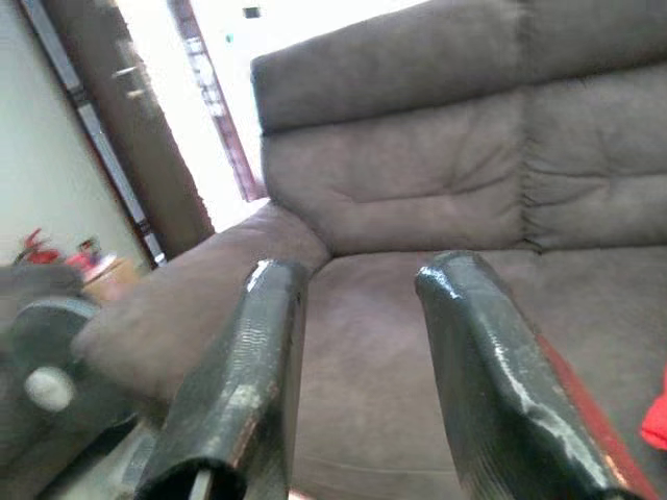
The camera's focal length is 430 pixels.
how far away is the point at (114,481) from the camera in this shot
~113.5 cm
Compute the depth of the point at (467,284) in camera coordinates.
~8.0 cm
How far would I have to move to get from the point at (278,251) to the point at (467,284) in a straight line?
~85.6 cm
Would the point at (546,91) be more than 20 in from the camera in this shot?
yes
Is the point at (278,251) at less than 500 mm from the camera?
no
